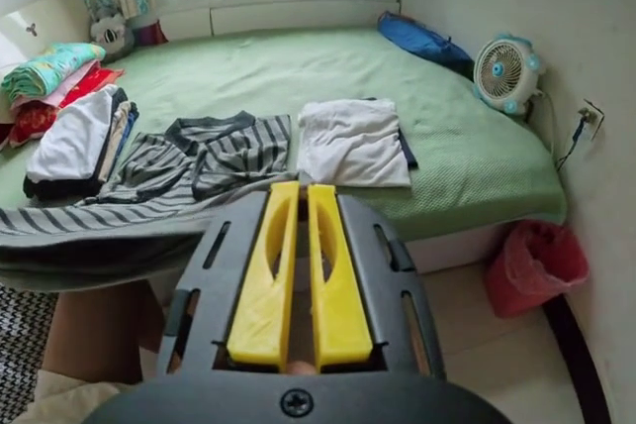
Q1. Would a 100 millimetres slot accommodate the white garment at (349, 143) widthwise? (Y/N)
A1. N

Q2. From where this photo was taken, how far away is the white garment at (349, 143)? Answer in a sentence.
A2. It's roughly 659 millimetres from the lens.

